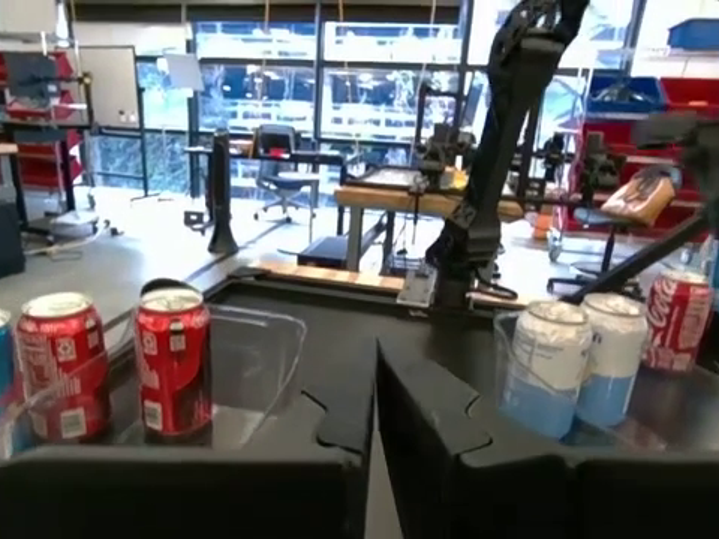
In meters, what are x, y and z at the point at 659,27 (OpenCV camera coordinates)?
(2.205, -1.783, 3.696)

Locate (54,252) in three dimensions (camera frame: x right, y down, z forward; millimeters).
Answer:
(-2204, -126, 3357)

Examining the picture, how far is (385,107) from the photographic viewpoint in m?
4.479

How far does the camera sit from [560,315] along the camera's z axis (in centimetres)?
44.7

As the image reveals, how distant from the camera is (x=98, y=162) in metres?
4.593

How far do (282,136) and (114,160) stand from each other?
6.874 ft

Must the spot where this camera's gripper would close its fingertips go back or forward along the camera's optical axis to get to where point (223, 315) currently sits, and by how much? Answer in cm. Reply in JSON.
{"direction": "forward", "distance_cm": 35.4}

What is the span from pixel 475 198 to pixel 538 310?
0.945ft

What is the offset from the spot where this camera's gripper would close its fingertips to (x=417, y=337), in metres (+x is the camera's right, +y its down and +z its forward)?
(0.075, 0.074, 0.564)

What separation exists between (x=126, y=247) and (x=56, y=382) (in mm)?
3532

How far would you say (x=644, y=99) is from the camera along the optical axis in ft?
12.247

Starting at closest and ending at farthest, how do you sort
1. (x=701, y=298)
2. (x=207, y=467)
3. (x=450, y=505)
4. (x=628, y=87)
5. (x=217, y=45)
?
(x=207, y=467) → (x=450, y=505) → (x=701, y=298) → (x=628, y=87) → (x=217, y=45)

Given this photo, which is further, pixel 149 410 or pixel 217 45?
pixel 217 45

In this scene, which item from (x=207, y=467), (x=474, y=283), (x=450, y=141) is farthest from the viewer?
(x=450, y=141)

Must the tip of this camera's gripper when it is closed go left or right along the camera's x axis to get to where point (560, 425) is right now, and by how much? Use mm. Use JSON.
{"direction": "right", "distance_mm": 182}

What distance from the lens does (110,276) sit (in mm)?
2969

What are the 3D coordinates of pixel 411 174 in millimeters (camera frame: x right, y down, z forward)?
(256, -480, 2475)

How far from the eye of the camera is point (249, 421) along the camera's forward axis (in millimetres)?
464

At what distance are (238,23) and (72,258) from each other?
106.30 inches

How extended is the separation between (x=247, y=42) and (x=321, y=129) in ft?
3.516

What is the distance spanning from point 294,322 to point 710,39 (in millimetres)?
4433

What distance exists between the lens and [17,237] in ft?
9.560

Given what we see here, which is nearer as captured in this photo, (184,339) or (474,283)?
(184,339)

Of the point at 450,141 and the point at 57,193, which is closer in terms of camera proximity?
the point at 450,141

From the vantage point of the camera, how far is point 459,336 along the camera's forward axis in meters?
0.687

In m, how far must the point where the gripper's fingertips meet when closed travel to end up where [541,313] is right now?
0.375

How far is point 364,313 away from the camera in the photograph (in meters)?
0.745
